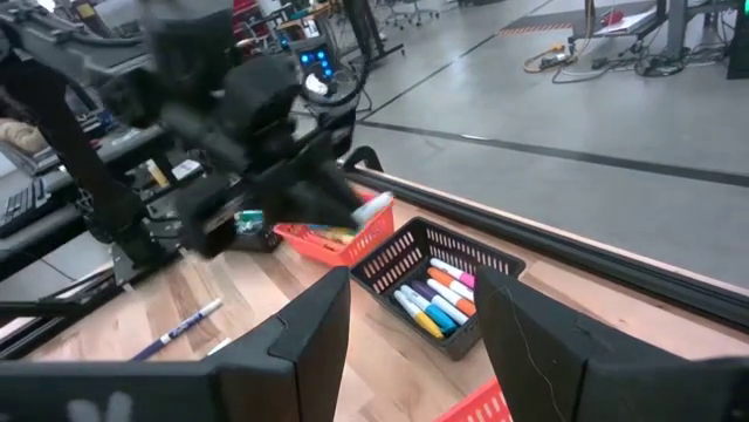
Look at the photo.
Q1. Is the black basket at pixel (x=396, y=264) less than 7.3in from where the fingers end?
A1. no

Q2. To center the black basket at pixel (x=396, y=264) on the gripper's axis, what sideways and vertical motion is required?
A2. right: 0.5in / down: 6.2in

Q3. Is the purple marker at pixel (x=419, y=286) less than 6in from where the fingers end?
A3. no

